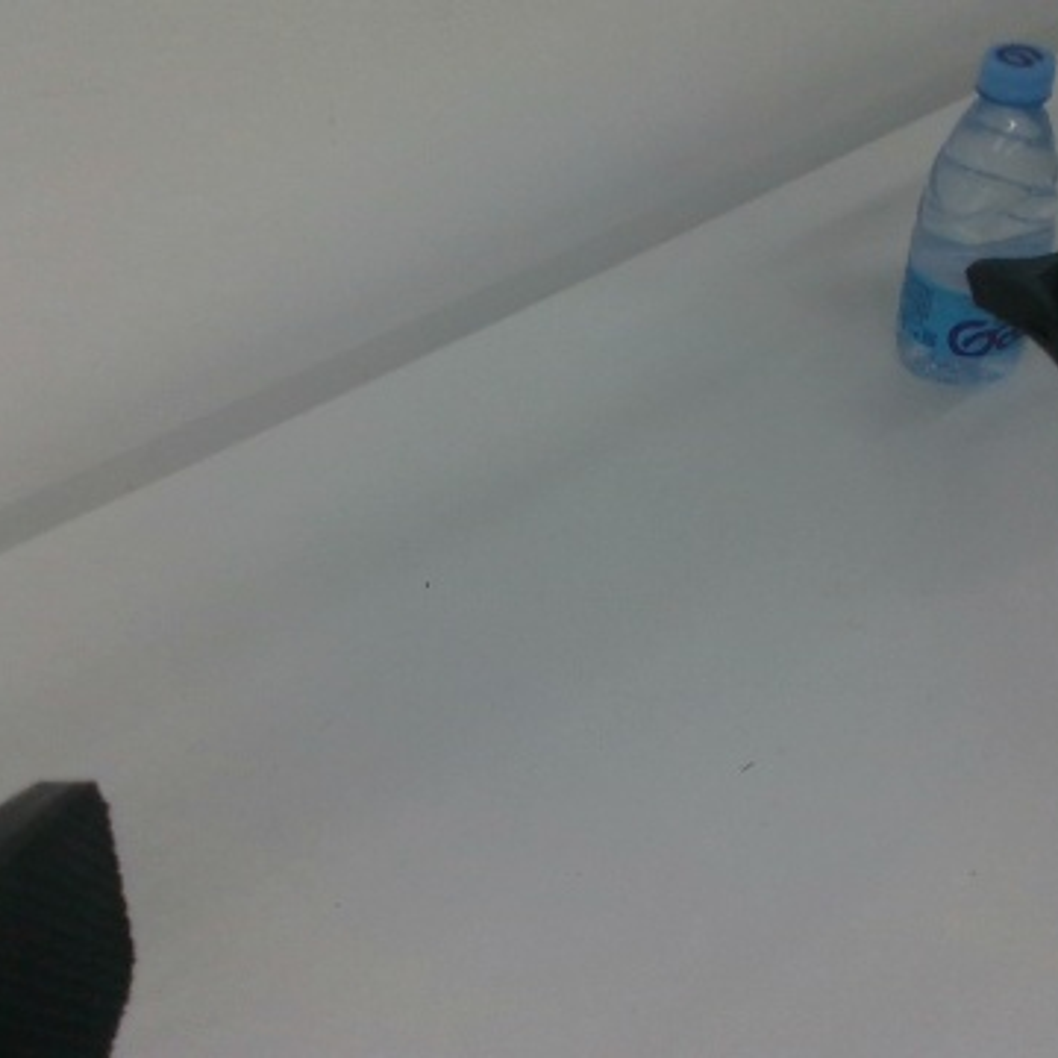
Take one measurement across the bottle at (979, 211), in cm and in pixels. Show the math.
Actual span ~ 6.0 cm
Opposite edges: (921, 199), (1053, 227)
Apparent span = sqrt((1053 - 921)**2 + (227 - 199)**2) = 135 px
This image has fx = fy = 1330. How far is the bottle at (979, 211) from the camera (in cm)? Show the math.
Distance from the camera = focal length * actual span / apparent span = 1330 * 6.0 / 135 = 59.1 cm
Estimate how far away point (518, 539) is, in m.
0.584
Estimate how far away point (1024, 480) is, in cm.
59.5
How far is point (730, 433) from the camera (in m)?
0.623
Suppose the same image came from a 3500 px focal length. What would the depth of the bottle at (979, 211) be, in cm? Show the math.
Distance from the camera = focal length * actual span / apparent span = 3500 * 6.0 / 135 = 155.6 cm
